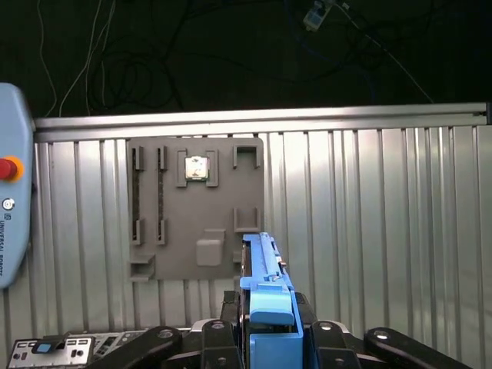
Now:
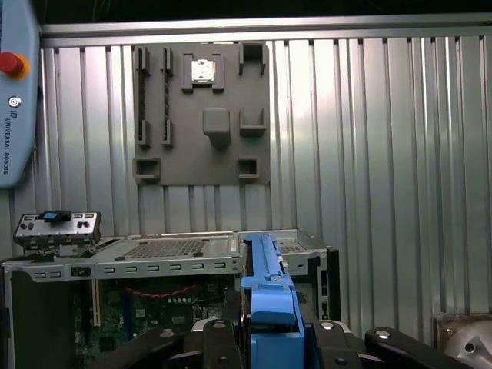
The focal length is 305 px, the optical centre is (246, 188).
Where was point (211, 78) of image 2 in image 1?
[205, 175]
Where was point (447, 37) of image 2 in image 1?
[440, 127]
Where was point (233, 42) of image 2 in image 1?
[227, 135]
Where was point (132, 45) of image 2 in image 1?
[126, 139]
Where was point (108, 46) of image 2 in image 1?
[101, 139]
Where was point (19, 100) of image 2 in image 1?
[13, 201]
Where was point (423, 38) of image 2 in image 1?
[417, 128]
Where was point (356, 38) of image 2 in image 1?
[350, 129]
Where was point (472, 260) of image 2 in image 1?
[466, 349]
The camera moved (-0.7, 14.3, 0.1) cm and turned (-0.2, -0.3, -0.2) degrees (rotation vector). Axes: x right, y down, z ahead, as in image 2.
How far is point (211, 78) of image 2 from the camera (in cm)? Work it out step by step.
Match in image 1: (205, 175)
Lens distortion: small
Corrected for the turn = (205, 175) rotated by (0.2, 0.3, 0.2) degrees = (207, 174)
Disparity in y = 174 - 78 = 96 px
Pixels from centre = 174 - 188 = -14 px
Depth = (focal length * move down - pixels from centre * move ahead) / disparity = (305 * 14.3 - (-14) * 0.1) / 96 = (4361.5 - (-1.4)) / 96 = 4362.9 / 96 = 45.4 cm
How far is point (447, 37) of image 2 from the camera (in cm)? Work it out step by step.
Match in image 1: (440, 127)
Lens distortion: small
Corrected for the turn = (440, 127) rotated by (0.2, 0.3, 0.2) degrees = (443, 126)
Disparity in y = 126 - 37 = 89 px
Pixels from centre = 126 - 188 = -62 px
Depth = (focal length * move down - pixels from centre * move ahead) / disparity = (305 * 14.3 - (-62) * 0.1) / 89 = (4361.5 - (-6.2)) / 89 = 4367.7 / 89 = 49.1 cm
